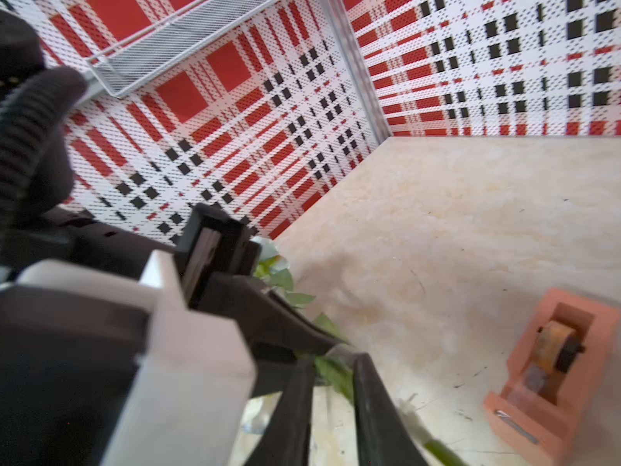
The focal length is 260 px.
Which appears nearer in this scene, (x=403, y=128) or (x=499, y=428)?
(x=499, y=428)

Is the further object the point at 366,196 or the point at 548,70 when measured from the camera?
the point at 366,196

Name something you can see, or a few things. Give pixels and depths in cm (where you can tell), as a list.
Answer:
- peach-orange dispenser (552, 374): 18.4 cm
- stems (336, 378)

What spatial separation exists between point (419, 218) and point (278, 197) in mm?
386

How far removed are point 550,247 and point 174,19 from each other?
26.04 inches

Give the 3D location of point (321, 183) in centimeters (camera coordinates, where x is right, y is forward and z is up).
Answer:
(3.6, 75.7, 13.4)

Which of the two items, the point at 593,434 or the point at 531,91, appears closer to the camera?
the point at 593,434

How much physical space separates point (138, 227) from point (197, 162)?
176 mm

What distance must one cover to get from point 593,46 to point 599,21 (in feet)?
0.099

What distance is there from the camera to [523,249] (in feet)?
1.004

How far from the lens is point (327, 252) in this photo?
0.516 meters

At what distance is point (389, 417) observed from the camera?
0.222 feet

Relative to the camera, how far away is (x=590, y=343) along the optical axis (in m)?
0.173

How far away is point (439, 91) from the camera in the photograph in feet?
1.852

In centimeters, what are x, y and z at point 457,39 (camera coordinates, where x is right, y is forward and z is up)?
(27.8, 46.4, 34.0)

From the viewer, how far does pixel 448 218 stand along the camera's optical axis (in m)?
0.408

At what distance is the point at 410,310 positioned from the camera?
33.3 centimetres

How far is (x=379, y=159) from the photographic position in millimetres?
677
